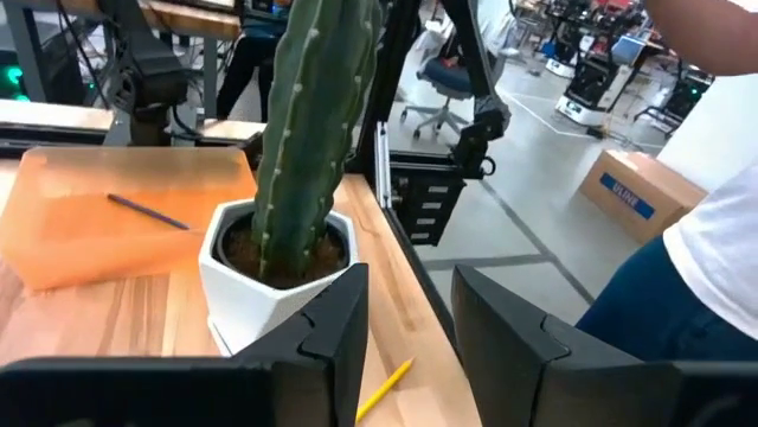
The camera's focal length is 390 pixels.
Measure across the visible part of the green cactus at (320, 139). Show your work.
Actual size ≈ 6.4 cm
Opposite edges: (265, 131), (350, 144)
Size in pixels = sqrt((350 - 265)^2 + (144 - 131)^2) = 86 px
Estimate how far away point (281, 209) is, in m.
0.295
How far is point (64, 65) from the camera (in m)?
1.681
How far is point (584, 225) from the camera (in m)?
2.787
